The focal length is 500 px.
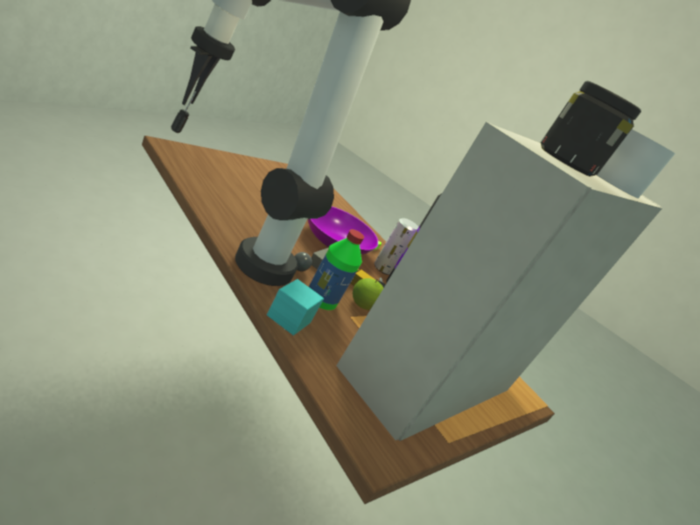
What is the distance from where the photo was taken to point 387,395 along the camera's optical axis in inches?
29.38

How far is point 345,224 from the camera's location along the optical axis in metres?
1.266

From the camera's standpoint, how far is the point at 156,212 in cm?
230.6

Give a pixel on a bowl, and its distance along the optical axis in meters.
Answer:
(340, 227), 1.260 meters

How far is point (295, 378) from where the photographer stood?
765 millimetres

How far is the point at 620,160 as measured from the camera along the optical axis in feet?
2.345

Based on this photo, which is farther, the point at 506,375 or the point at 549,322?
the point at 506,375

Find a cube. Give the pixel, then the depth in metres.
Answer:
(295, 306), 0.814 metres

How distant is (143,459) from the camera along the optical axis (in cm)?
130.1

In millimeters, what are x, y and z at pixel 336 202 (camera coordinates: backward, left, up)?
(-1430, 39, 172)

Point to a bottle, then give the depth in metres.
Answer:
(338,269), 0.899 metres

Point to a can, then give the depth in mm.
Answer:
[395, 245], 1149 mm

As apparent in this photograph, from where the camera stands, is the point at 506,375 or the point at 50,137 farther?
the point at 50,137

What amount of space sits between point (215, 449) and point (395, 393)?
0.893 m

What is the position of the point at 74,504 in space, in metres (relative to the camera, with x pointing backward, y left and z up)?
(-1.139, 0.630, -0.554)

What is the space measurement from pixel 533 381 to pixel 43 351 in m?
2.242

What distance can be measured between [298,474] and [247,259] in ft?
2.835

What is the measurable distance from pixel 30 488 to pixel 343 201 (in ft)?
3.417

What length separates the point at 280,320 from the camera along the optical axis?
2.737ft

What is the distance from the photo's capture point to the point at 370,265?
1.191 m

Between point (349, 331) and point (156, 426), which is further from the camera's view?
point (156, 426)
